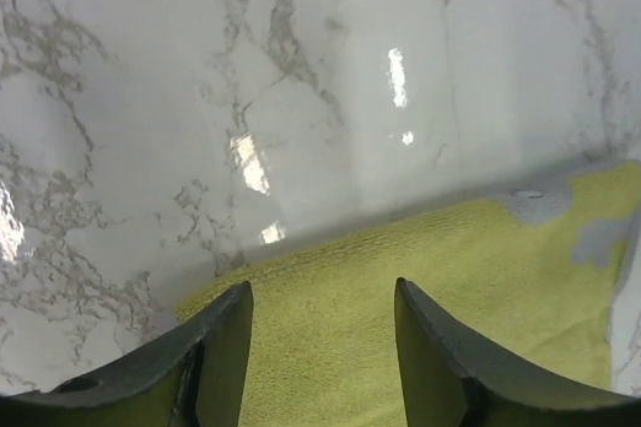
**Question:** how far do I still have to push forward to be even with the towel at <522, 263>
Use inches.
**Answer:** 2.4 inches

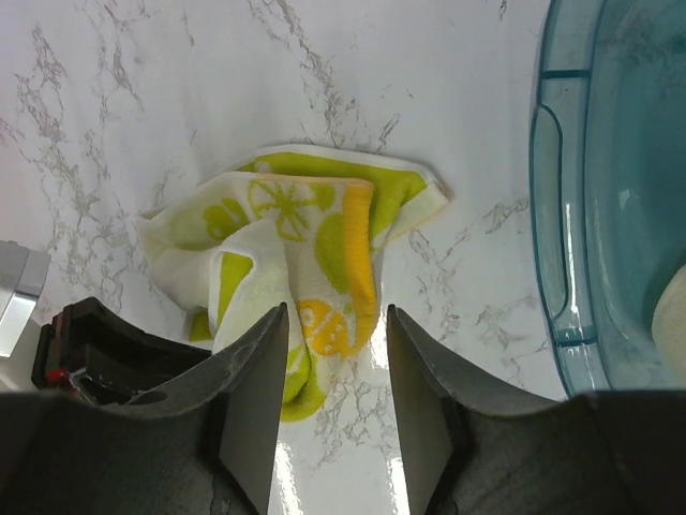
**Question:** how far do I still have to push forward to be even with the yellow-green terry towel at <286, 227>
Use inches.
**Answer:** 4.5 inches

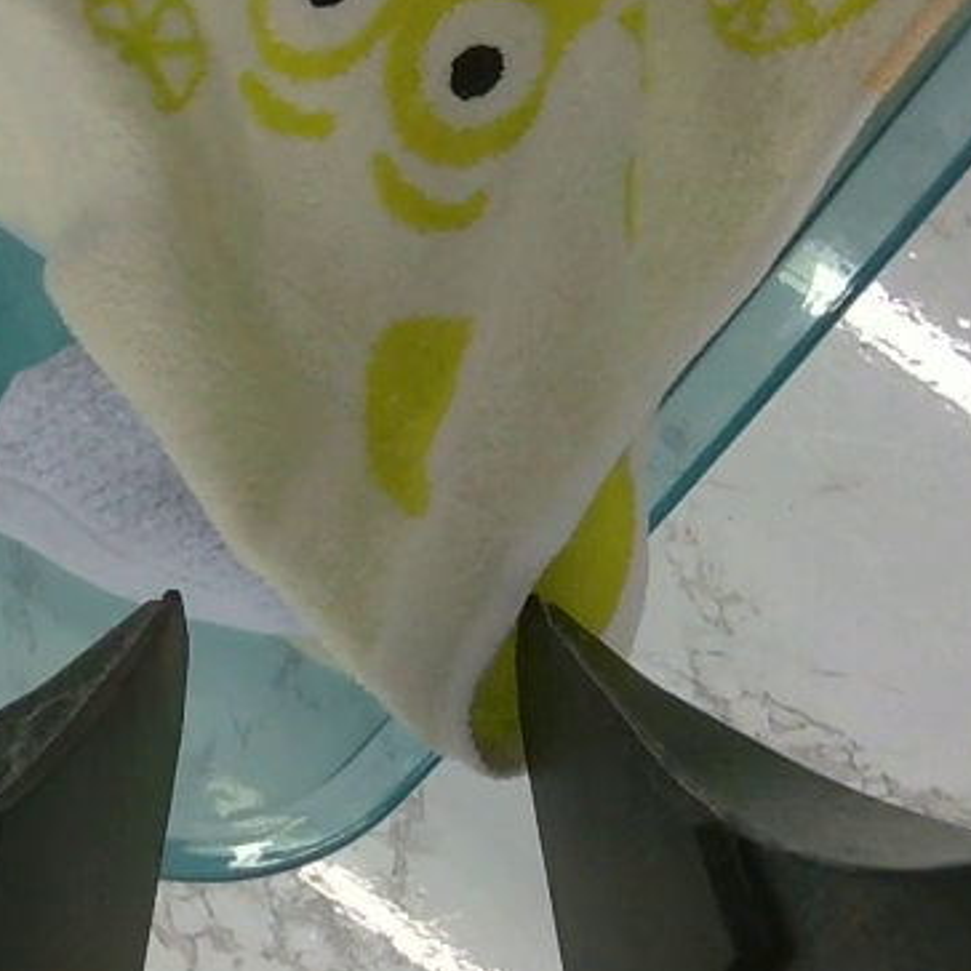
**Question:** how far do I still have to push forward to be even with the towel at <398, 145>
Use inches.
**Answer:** 2.9 inches

